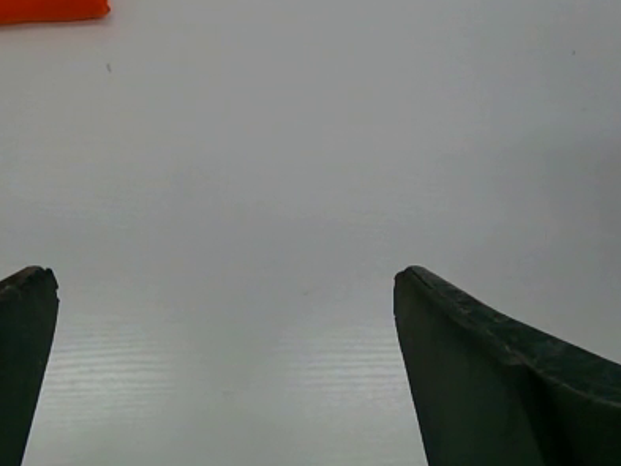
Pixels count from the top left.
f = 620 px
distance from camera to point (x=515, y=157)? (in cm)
46.6

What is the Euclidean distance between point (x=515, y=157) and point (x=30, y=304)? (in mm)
403

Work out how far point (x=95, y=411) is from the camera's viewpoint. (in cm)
34.1

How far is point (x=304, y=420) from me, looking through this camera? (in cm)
36.9

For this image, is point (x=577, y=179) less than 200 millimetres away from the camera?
no

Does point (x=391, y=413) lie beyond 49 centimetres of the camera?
no

